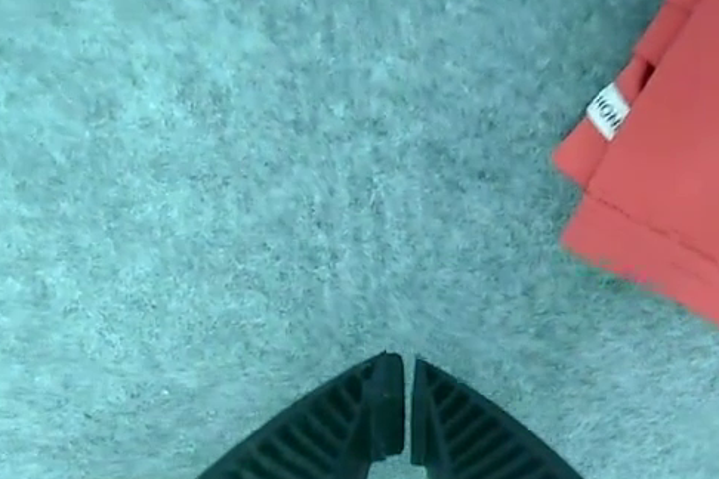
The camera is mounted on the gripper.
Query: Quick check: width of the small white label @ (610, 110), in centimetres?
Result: 1.1
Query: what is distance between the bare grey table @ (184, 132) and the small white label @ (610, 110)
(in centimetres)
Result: 13.3
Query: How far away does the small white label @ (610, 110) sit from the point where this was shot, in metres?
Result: 0.196
